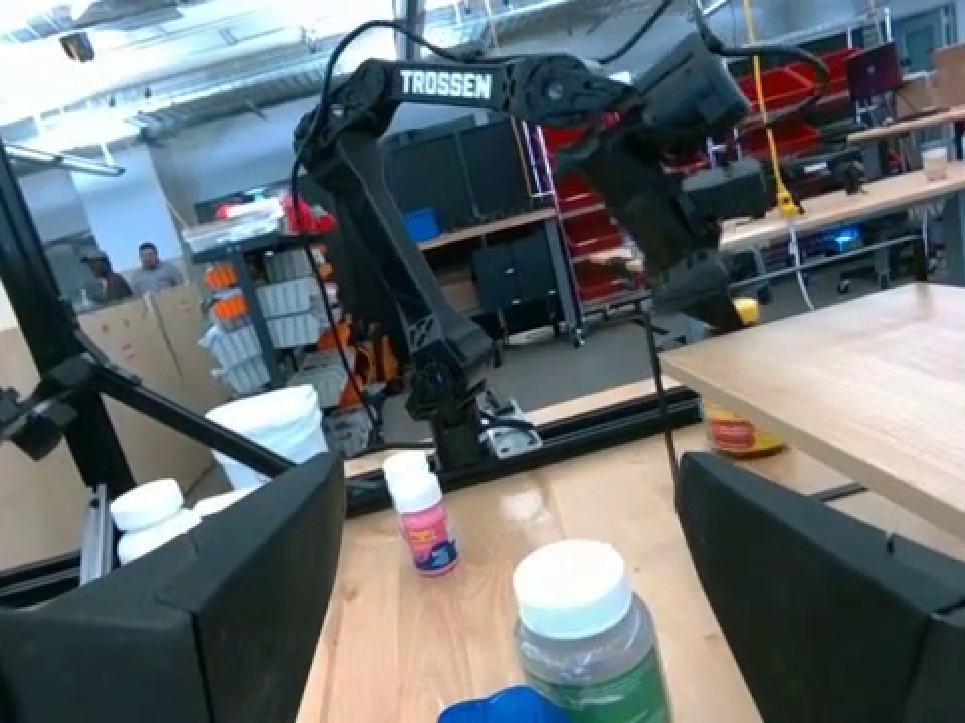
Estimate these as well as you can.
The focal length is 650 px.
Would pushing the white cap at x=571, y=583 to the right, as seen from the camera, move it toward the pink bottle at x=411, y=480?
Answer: No.
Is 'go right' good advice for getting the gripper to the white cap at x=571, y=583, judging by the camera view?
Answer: Yes.
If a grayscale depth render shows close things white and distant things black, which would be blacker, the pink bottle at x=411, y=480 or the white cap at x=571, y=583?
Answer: The pink bottle.
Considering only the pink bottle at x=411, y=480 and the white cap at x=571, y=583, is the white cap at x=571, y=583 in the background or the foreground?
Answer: The foreground.
